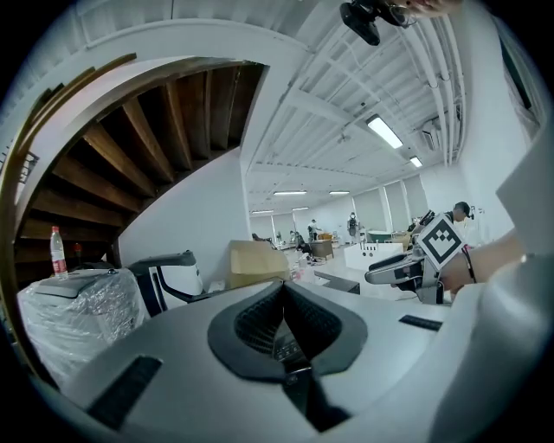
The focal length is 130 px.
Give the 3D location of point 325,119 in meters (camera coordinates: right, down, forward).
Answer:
(0.669, -1.416, 1.537)

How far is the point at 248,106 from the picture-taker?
1157 mm

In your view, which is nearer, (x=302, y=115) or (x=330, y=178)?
(x=302, y=115)

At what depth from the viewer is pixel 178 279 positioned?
2.993 ft

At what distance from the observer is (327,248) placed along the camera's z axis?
4.709 meters

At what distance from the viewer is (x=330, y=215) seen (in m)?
5.772

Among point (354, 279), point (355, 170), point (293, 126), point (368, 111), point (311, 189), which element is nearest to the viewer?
point (368, 111)

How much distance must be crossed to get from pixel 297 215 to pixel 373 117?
5598mm

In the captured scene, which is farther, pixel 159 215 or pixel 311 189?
pixel 311 189

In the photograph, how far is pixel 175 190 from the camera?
1356 mm

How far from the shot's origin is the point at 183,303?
85.9cm

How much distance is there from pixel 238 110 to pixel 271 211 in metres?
4.783

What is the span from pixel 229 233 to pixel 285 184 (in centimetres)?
274.1

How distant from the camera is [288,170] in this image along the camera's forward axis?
2932 mm

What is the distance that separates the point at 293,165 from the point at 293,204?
288.3cm

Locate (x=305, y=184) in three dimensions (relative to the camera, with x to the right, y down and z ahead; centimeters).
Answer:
(89.8, -113.9, 419.9)

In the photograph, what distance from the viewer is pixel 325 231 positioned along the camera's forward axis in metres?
5.920

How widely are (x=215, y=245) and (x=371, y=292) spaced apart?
9.191 feet

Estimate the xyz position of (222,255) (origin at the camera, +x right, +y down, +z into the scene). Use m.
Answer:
(-0.719, 0.481, 1.589)

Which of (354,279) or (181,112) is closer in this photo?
(181,112)

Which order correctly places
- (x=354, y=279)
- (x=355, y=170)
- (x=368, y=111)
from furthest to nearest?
(x=355, y=170), (x=354, y=279), (x=368, y=111)

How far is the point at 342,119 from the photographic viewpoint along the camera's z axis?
4.245ft

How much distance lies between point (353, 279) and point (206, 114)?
3779 millimetres
